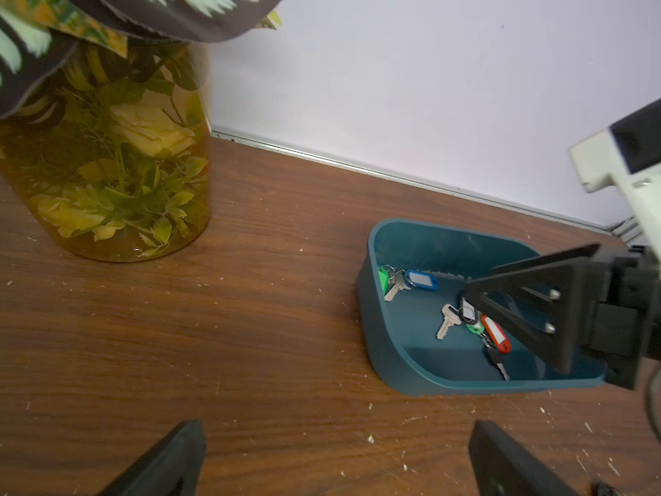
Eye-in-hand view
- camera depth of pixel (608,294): 6.4 in
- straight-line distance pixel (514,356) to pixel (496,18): 15.0 in
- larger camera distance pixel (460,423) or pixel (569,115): pixel (569,115)
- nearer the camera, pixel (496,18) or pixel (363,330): pixel (363,330)
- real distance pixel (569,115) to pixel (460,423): 18.7 in
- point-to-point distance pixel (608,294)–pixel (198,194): 12.4 in
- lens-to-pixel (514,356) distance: 12.4 in
